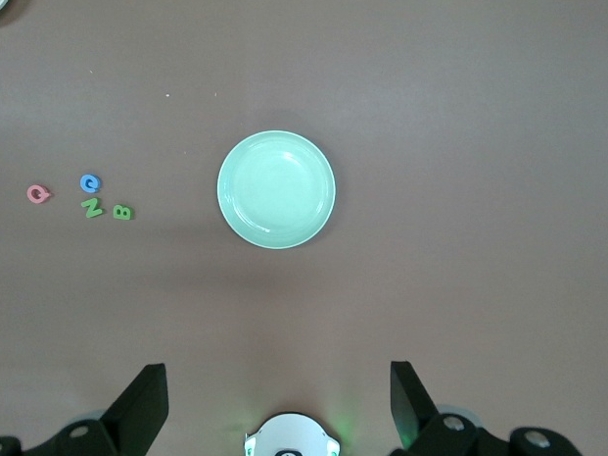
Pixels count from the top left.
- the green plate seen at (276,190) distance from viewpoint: 25.9 in
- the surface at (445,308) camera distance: 27.2 in
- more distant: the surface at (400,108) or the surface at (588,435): the surface at (588,435)
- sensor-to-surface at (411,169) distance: 25.5 in
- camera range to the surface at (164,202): 26.4 in
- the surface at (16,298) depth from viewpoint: 28.2 in
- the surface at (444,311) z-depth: 27.2 in
